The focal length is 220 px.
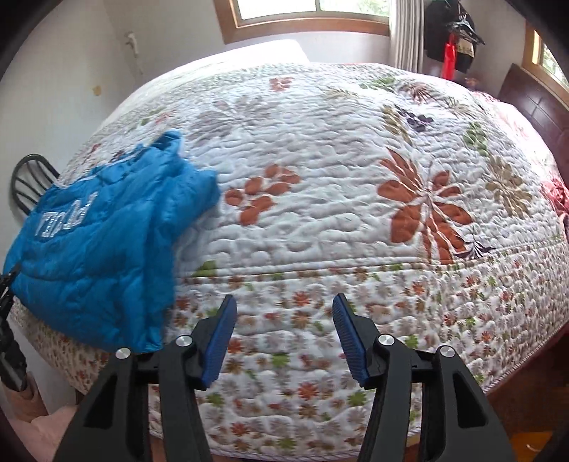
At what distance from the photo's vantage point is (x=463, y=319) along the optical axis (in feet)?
0.516

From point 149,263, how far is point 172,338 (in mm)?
65

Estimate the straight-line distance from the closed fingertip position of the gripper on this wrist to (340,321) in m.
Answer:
0.039

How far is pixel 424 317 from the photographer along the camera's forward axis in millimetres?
145

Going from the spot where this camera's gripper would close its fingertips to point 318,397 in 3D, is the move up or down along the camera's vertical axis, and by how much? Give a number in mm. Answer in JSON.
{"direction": "down", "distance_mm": 68}

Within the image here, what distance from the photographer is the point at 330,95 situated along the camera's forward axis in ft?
0.996

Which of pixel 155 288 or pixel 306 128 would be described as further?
pixel 306 128

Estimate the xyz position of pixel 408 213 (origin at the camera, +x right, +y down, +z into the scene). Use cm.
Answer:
(12.5, -2.9, 19.2)

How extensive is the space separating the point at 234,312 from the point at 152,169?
0.567 feet

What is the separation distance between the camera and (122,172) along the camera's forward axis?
20.5 centimetres

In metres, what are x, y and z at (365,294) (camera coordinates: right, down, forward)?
(0.061, 0.039, 0.153)

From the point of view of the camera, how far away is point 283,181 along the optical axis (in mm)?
217

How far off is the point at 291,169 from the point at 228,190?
7.1cm

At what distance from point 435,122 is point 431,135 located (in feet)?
0.144

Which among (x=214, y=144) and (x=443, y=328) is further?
(x=214, y=144)

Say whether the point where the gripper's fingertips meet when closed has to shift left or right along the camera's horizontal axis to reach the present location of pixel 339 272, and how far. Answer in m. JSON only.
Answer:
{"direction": "right", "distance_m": 0.041}

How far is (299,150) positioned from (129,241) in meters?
0.202

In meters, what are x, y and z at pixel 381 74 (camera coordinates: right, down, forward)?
(0.252, -0.436, 0.400)

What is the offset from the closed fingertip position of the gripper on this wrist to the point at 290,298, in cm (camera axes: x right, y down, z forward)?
(0.3, 0.5, 2.9)

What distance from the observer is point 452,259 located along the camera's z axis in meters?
0.192

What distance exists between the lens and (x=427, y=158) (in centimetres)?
25.8

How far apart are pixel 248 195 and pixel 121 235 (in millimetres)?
127

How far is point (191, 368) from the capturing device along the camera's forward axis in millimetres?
63

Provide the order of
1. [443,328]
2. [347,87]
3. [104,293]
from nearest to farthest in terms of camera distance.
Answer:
[104,293] < [443,328] < [347,87]

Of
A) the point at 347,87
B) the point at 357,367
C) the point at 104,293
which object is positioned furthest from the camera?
the point at 347,87

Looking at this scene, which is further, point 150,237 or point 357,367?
point 150,237

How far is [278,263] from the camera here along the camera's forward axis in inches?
6.81
